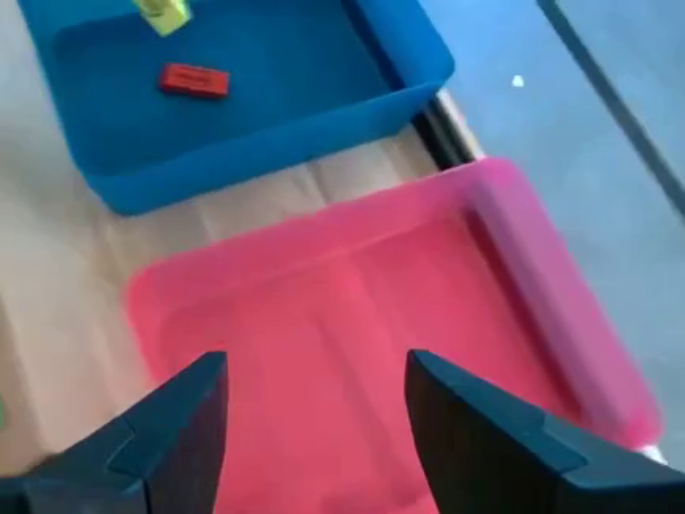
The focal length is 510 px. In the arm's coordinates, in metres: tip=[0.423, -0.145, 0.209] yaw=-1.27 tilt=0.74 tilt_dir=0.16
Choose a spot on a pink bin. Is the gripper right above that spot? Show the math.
Pink bin: at (428, 266)
Where the gripper would land: (247, 443)
Error right in the image ≈ 0.127 m
Error up in the image ≈ 0.124 m
Image right, in the arm's axes = (cos(yaw), sin(yaw)) = (cos(-1.27), sin(-1.27)) = (0.296, -0.955)
Image up, in the arm's axes = (-sin(yaw), cos(yaw)) = (0.955, 0.296)
Move = error right * image right + error up * image up = 0.127 * (0.296, -0.955) + 0.124 * (0.955, 0.296) = (0.156, -0.085) m
Target = tip + move = (0.423, -0.145) + (0.156, -0.085) = (0.579, -0.230) m
Length of the move = sqrt(0.156^2 + (-0.085)^2) = 0.178 m
Lined up (within 0.02 m)? 0.178 >= 0.02, so no
